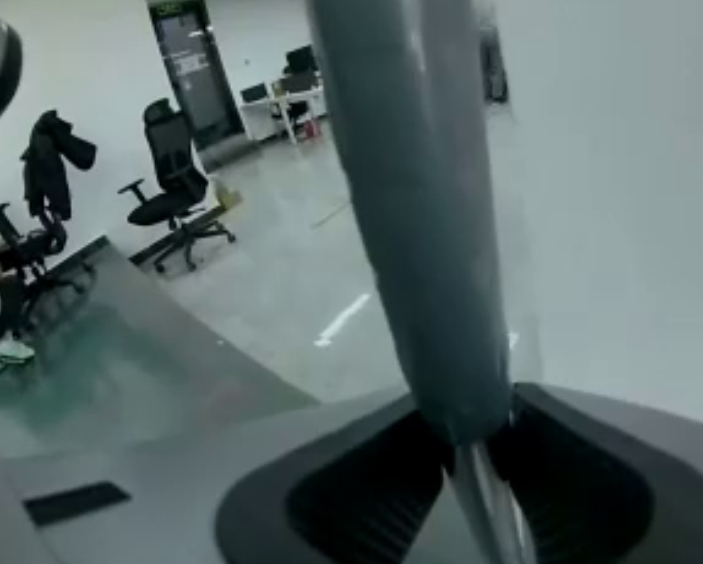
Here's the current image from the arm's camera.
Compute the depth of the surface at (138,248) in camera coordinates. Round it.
That's 332 centimetres.
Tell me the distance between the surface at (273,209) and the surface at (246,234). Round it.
About 44 centimetres, straight-line.
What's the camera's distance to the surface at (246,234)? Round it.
Maybe 320 centimetres.
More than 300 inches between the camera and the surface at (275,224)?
Nope
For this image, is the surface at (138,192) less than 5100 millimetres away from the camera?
Yep
